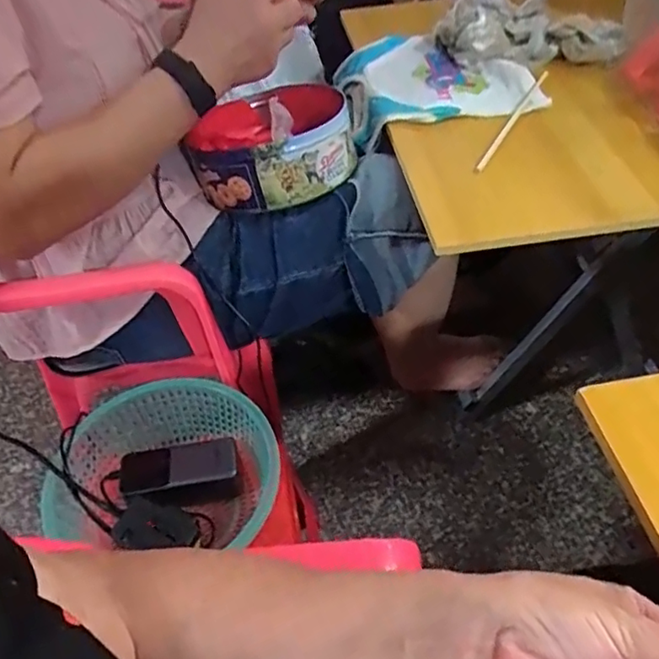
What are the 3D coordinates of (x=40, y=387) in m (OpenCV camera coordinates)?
(-0.575, 0.115, 1.185)

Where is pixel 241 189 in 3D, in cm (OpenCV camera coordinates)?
(-9.7, -15.5, 65.8)

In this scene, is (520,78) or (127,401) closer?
(127,401)

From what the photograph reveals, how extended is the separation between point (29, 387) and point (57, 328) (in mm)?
607

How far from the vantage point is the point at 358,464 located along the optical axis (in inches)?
39.96

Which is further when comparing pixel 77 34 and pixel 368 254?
pixel 368 254

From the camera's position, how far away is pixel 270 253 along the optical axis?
687 millimetres

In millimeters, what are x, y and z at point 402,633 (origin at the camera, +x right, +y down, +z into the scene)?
(37, 153, 300)

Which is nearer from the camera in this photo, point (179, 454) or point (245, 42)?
point (245, 42)

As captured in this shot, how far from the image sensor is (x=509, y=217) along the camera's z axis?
0.597 m

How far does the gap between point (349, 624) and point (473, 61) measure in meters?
0.719

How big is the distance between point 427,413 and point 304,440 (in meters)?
0.231

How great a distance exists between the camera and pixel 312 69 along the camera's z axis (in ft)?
3.477

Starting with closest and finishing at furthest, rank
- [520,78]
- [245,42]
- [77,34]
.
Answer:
[77,34] < [245,42] < [520,78]

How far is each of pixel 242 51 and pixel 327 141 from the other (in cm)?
12.9

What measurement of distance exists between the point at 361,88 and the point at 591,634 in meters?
0.675

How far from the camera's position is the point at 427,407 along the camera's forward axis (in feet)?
3.415

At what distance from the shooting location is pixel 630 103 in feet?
2.206

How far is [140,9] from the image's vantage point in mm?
773

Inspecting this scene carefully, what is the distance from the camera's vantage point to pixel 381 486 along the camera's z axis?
0.997m

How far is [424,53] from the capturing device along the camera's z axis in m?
0.854

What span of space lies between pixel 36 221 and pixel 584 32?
0.730m

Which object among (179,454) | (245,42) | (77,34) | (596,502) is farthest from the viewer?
(596,502)
